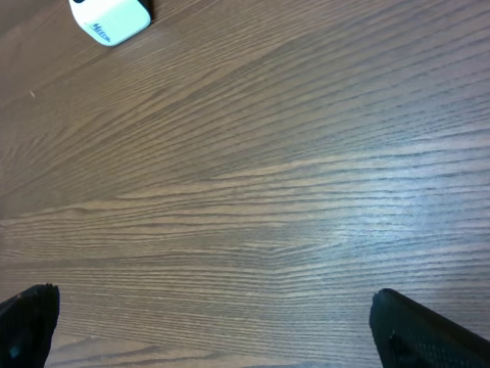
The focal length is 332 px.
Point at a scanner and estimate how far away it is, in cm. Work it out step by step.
Location: (111, 17)
Edge pixels: (77, 23), (151, 23)
Span in the image = 151 − 77 = 74 px
Actual span ≈ 9.4 cm
Depth = focal length × actual span ÷ span in the image = 332 × 9.4 ÷ 74 = 42.2 cm
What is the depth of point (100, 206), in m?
0.416
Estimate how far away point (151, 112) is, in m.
0.397
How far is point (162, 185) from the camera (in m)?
0.369
